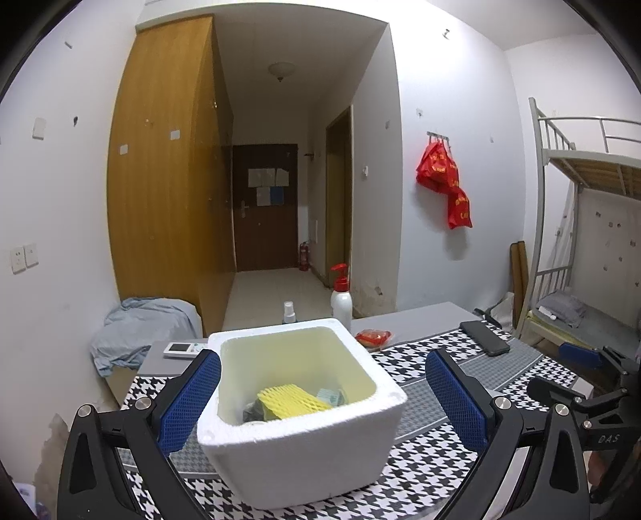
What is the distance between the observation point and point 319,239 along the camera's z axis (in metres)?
3.383

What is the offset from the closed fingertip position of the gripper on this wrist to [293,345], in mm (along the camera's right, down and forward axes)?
(-37, 53, 182)

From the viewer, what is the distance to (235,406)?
27.3 centimetres

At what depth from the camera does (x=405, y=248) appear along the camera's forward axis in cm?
152.6

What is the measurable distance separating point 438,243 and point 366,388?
160.8 centimetres

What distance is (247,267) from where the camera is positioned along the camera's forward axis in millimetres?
3932

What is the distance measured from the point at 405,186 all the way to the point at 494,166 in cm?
103.2

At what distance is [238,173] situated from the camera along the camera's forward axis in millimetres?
3467

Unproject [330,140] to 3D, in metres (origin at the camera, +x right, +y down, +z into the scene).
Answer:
(0.093, -1.655, 2.621)

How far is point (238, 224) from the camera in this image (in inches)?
145.57

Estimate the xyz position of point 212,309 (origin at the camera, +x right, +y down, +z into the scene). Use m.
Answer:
(-0.851, 0.235, 1.762)

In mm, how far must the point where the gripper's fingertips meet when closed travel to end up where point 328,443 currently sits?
104

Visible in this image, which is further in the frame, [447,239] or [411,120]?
[447,239]

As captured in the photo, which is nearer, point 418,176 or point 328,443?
point 328,443

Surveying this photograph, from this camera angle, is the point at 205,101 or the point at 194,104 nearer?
the point at 194,104

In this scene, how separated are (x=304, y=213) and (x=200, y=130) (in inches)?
105.97

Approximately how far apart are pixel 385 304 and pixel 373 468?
5.298 ft

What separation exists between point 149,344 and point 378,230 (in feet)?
5.352

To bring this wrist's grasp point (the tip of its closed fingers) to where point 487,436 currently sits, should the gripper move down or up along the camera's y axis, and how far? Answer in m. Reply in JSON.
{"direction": "down", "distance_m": 0.017}

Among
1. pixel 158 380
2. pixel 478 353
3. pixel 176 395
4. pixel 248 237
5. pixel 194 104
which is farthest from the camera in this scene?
pixel 248 237

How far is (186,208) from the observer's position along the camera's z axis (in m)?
1.213

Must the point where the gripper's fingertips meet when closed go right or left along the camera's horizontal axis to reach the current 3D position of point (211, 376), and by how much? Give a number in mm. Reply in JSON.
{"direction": "left", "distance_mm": 49}

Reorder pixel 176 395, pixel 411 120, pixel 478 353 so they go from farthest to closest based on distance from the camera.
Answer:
pixel 411 120
pixel 478 353
pixel 176 395

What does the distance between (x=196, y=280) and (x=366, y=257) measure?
4.317 feet

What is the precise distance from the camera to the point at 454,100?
4.289 ft

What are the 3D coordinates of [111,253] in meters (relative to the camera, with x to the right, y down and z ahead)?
(-1.327, -0.159, 1.128)

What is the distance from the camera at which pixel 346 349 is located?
26.9cm
